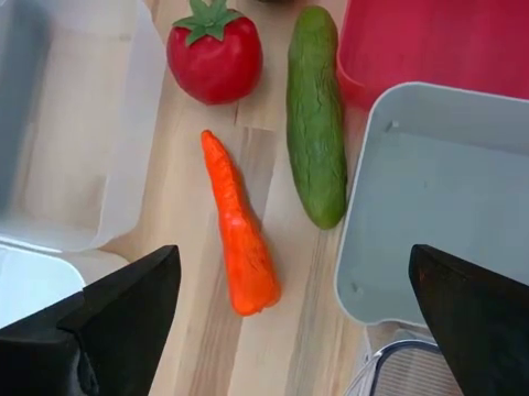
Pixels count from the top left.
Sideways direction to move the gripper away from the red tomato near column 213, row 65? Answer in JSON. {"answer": "right"}
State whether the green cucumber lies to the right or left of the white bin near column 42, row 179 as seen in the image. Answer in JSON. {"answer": "right"}
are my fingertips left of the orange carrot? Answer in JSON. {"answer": false}
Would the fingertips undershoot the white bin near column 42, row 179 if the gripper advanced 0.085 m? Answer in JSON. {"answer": true}
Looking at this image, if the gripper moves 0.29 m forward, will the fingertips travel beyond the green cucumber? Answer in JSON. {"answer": true}
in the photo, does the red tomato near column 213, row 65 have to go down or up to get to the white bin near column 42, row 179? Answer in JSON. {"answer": "down"}
